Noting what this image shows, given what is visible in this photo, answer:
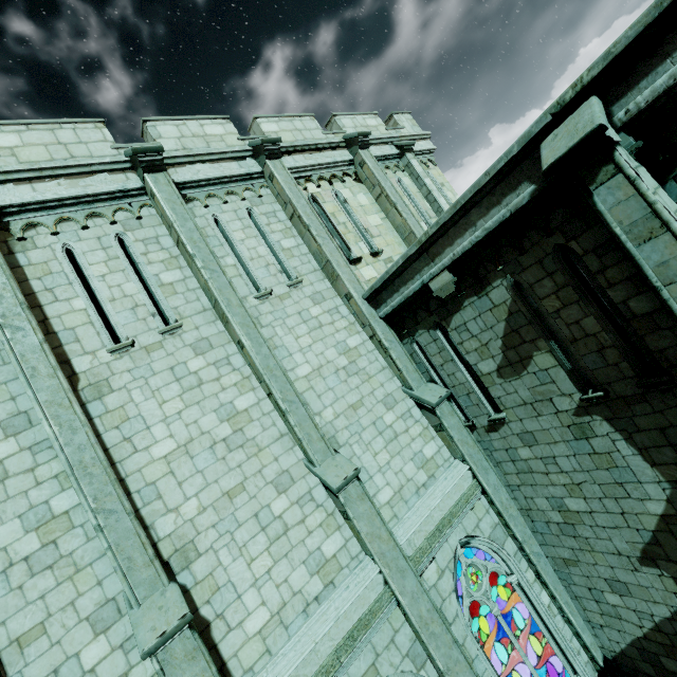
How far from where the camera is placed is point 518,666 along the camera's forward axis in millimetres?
7492

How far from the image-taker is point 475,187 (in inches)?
225

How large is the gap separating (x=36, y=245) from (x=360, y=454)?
7797mm

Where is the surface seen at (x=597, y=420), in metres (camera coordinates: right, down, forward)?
(4.65, 1.47, 6.09)

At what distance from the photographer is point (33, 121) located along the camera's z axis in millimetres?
7277

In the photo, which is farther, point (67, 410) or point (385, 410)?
point (385, 410)

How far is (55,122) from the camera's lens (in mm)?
7496

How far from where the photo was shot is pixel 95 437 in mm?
5434

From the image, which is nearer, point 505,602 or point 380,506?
point 380,506

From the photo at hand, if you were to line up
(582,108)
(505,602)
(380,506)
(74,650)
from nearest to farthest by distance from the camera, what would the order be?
1. (582,108)
2. (74,650)
3. (380,506)
4. (505,602)

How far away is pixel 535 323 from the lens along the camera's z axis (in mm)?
6223

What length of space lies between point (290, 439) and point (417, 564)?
351 centimetres

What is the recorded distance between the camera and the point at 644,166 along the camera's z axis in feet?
14.5

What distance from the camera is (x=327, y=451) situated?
698 cm

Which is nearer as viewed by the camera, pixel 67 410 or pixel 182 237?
pixel 67 410

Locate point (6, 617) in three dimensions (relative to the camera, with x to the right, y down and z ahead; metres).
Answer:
(-4.47, 3.76, 4.56)

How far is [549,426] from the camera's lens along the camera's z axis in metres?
6.84

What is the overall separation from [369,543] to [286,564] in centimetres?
156

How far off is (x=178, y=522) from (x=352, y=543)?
3262mm

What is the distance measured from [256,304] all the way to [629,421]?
7657 millimetres

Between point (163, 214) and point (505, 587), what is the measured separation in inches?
462

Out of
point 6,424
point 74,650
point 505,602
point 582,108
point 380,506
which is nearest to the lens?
point 582,108

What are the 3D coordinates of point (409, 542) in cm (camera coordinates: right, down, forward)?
(144, 411, 683)
